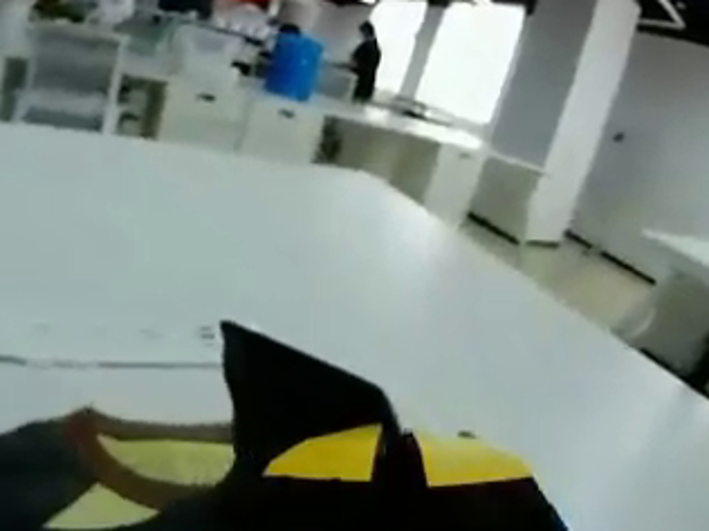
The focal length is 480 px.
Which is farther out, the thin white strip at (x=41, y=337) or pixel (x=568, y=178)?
pixel (x=568, y=178)
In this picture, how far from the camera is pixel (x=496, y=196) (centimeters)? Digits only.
395.1
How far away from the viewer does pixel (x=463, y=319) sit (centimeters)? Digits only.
47.9
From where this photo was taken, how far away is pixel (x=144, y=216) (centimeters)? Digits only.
48.5
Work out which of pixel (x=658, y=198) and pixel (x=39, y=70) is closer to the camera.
pixel (x=39, y=70)
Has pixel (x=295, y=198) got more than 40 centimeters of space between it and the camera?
yes
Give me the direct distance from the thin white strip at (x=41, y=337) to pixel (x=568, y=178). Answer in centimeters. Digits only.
438.5
